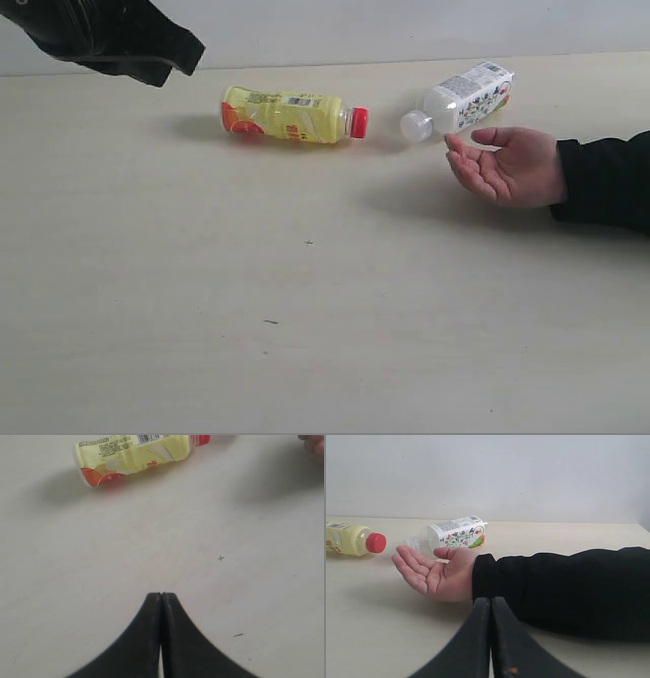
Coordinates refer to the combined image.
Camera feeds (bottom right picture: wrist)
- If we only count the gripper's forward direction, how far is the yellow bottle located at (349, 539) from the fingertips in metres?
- 0.347 meters
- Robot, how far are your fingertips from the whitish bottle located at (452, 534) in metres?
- 0.380 meters
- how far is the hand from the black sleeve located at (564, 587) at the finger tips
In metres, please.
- 0.189 meters
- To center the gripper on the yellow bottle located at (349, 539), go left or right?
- left
